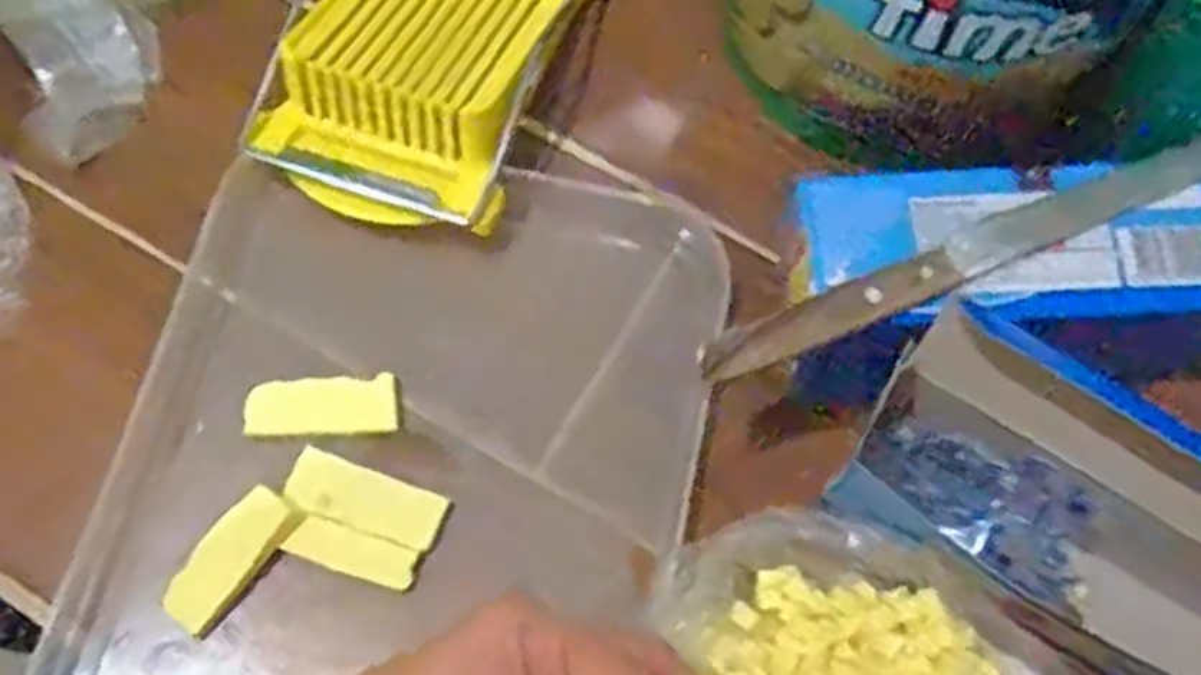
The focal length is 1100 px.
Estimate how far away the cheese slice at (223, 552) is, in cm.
46.3
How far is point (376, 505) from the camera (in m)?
0.472
